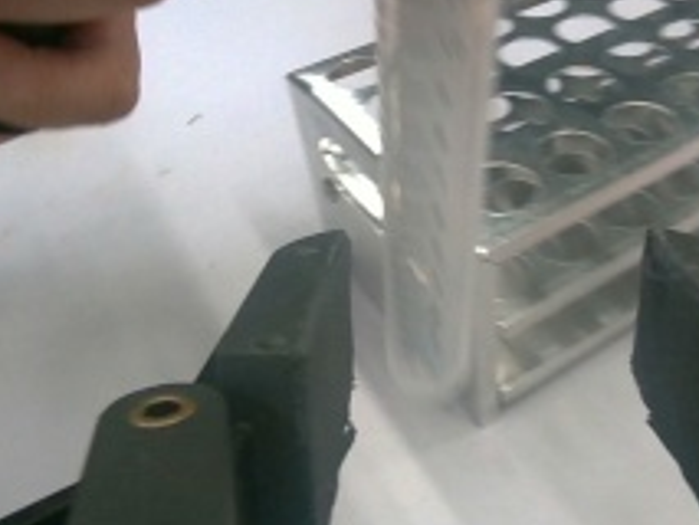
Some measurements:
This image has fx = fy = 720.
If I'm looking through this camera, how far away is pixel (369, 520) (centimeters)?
Around 19.5 centimeters
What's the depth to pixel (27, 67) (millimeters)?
Around 169 millimeters
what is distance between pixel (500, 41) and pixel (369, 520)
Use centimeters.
Around 15.0 centimeters
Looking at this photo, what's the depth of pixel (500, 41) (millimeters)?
Around 224 millimeters
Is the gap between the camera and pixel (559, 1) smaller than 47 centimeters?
Yes
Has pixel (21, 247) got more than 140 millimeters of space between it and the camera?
Yes
